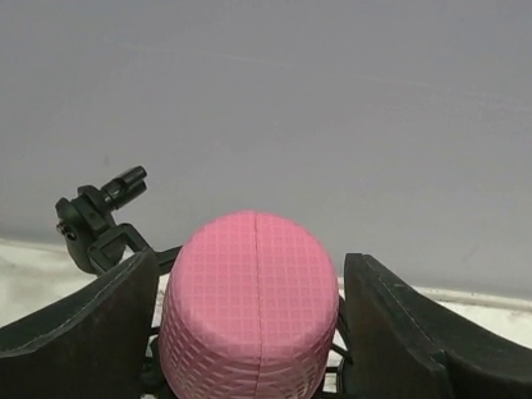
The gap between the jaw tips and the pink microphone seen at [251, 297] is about 5 centimetres.
